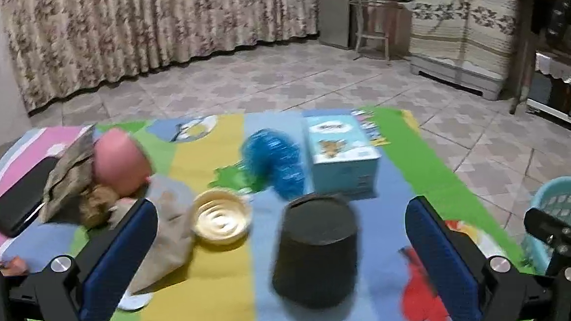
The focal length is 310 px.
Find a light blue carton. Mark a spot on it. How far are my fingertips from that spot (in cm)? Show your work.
Where the fingertips would meet: pixel (278, 195), depth ≈ 13.1 cm
Light blue carton: pixel (343, 159), depth ≈ 31.5 cm
Ahead = object depth − fingertip depth = 31.5 − 13.1 = 18.4 cm
Right of the fingertips ≈ 6.8 cm
Down from the fingertips ≈ 1.1 cm
Straight-line distance = √(ahead² + right² + down²) = √(18.4² + 6.8² + 1.1²) = 19.6 cm
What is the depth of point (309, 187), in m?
0.34
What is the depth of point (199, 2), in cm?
232.8
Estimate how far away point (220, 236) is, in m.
0.27
